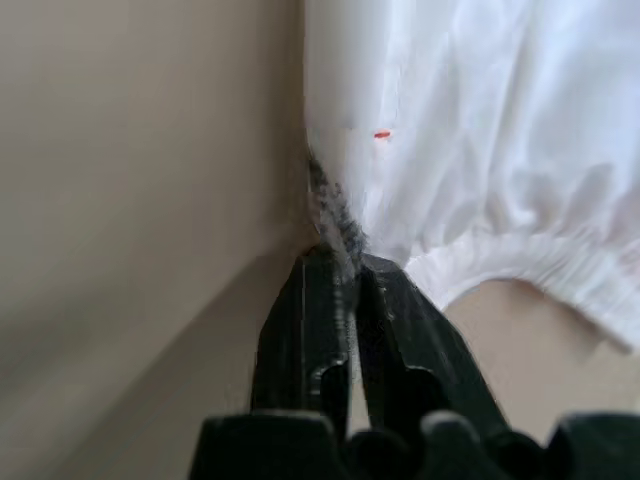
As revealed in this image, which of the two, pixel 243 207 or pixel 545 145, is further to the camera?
pixel 545 145

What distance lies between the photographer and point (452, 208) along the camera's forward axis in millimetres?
113

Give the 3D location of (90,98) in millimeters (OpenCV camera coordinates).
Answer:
(-39, -25, 69)

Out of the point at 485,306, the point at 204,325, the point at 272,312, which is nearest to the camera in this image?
the point at 272,312

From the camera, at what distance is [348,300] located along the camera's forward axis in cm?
7.3

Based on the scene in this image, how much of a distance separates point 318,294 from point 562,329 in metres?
0.14

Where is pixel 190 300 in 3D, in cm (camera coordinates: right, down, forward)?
(-2.9, 1.4, 9.0)

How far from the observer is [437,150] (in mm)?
100

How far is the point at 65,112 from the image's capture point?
68 millimetres

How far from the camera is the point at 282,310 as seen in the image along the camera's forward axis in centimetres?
7.0

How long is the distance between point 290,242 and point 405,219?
0.04m

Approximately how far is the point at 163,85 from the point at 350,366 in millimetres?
60

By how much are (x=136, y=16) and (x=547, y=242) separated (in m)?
0.14

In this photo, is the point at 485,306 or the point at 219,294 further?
the point at 485,306

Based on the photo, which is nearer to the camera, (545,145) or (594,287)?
(545,145)

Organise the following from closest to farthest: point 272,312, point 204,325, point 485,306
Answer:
point 272,312
point 204,325
point 485,306

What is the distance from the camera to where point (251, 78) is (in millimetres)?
80

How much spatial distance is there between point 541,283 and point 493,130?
0.07 m

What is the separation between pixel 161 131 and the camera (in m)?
0.07

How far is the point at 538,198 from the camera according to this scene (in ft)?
0.42

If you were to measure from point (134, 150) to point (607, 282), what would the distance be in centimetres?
17.9

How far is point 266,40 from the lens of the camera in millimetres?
80

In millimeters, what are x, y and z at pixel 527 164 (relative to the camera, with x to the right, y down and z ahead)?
(63, -22, 118)
